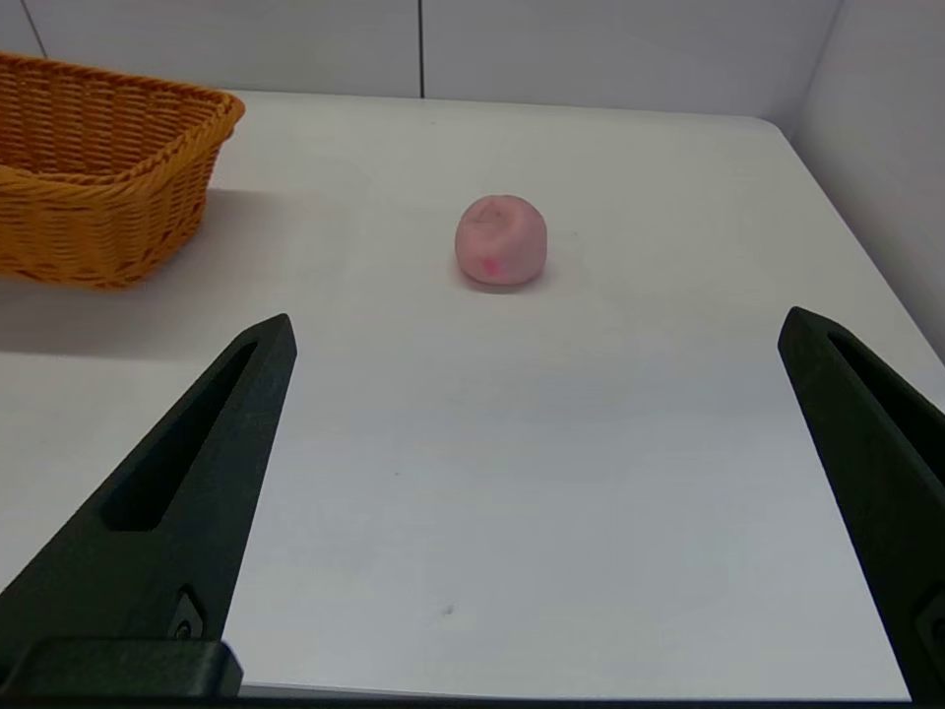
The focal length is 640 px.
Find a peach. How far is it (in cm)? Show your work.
Pixel: (501, 239)
Edge pixels: (501, 195), (501, 289)
Span in pixels = 289 - 195 = 94 px
Actual span: about 6.1 cm
Distance from the camera = focal length * actual span / span in pixels = 640 * 6.1 / 94 = 41.5 cm
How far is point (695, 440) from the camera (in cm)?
32.1
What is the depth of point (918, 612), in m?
0.081
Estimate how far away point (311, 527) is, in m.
0.279
